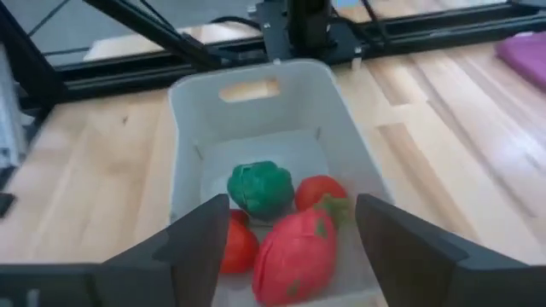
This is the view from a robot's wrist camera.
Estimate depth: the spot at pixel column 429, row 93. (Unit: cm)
Around 32.9 cm.

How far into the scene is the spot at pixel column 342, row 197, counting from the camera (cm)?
Close to 21.2 cm.

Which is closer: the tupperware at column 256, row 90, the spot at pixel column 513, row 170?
The spot at pixel column 513, row 170 is nearer the lens.

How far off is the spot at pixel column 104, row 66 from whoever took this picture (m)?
About 0.399 m from the camera.

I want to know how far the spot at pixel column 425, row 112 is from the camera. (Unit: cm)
Close to 30.8 cm.

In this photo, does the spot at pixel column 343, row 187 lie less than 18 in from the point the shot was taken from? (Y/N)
Y.

